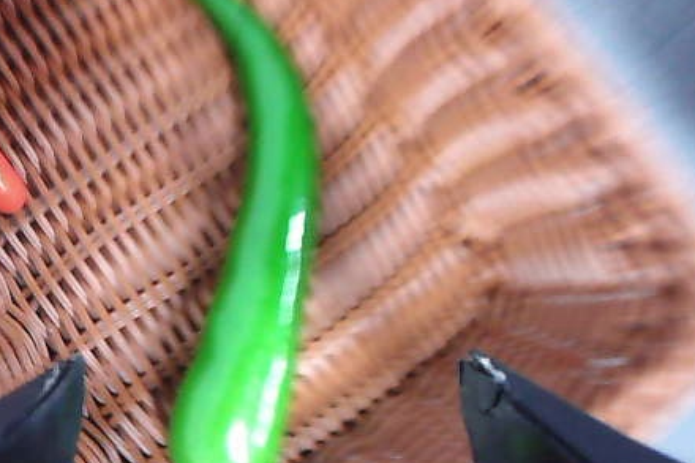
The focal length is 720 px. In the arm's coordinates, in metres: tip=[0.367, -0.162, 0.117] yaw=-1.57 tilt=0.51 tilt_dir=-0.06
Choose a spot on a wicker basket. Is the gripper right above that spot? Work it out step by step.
Wicker basket: pixel (501, 184)
Spot straight below the gripper: (268, 366)
Gap right in the picture ≈ 0.071 m
Gap up in the picture ≈ 0.054 m
Picture right, in the arm's axes = (cos(yaw), sin(yaw)) = (cos(-1.57), sin(-1.57)) = (0.001, -1.000)
Picture up, in the arm's axes = (-sin(yaw), cos(yaw)) = (1.000, 0.001)
Move = gap right × picture right + gap up × picture up = 0.071 × (0.001, -1.000) + 0.054 × (1.000, 0.001) = (0.054, -0.071) m
Target = tip + move = (0.367, -0.162) + (0.054, -0.071) = (0.421, -0.233) m
Distance to move = √(0.054² + (-0.071)²) = 0.089 m
Lined up (within 0.02 m)? 0.089 ≥ 0.02, so no
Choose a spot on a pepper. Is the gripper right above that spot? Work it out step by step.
Pepper: pixel (251, 264)
Spot straight below the gripper: (268, 366)
Gap right in the picture ≈ -0.005 m
Gap up in the picture ≈ 0.028 m
Picture right, in the arm's axes = (cos(yaw), sin(yaw)) = (cos(-1.57), sin(-1.57)) = (0.001, -1.000)
Picture up, in the arm's axes = (-sin(yaw), cos(yaw)) = (1.000, 0.001)
Move = gap right × picture right + gap up × picture up = -0.005 × (0.001, -1.000) + 0.028 × (1.000, 0.001) = (0.028, 0.005) m
Target = tip + move = (0.367, -0.162) + (0.028, 0.005) = (0.395, -0.157) m
Distance to move = √(0.028² + 0.005²) = 0.028 m
Lined up (within 0.02 m)? 0.028 ≥ 0.02, so no
